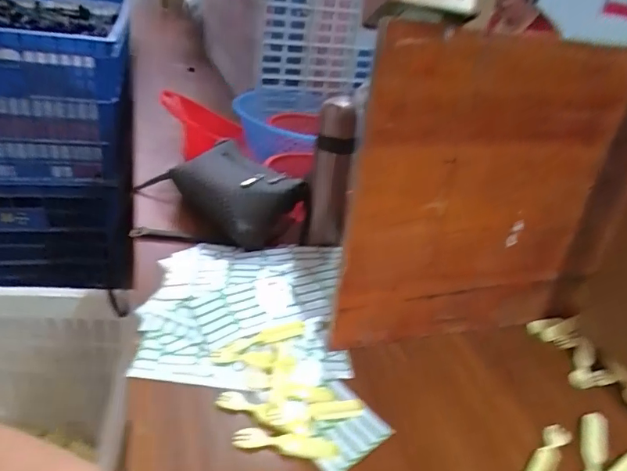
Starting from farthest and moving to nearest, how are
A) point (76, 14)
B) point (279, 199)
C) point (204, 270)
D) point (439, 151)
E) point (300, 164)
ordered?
point (76, 14), point (300, 164), point (279, 199), point (204, 270), point (439, 151)

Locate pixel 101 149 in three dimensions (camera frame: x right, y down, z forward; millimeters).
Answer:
(-651, -263, 1490)

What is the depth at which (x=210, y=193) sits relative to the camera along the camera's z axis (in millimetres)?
850

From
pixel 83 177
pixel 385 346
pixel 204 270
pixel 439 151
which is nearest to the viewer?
pixel 439 151

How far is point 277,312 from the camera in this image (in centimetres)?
64.4

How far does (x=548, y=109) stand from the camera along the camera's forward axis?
1.777 ft

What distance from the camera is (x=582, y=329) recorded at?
0.741 meters

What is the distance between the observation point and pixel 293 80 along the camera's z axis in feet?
4.403

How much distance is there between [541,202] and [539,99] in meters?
0.147

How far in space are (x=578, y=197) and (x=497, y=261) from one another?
0.131 meters

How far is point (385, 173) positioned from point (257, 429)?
300 millimetres

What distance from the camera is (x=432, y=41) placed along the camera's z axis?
1.502 ft

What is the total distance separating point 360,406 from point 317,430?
0.202 ft

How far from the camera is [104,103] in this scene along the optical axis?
141.2 centimetres

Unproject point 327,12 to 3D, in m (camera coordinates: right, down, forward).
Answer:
(0.034, -0.559, 1.217)

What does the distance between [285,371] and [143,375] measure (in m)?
0.161

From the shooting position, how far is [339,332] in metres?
0.620

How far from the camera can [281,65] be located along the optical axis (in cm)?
130.0

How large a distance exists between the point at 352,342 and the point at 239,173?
36.3cm

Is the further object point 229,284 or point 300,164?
point 300,164

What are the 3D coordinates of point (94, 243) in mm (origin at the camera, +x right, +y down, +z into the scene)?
(-716, 27, 1593)

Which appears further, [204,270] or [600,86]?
[204,270]
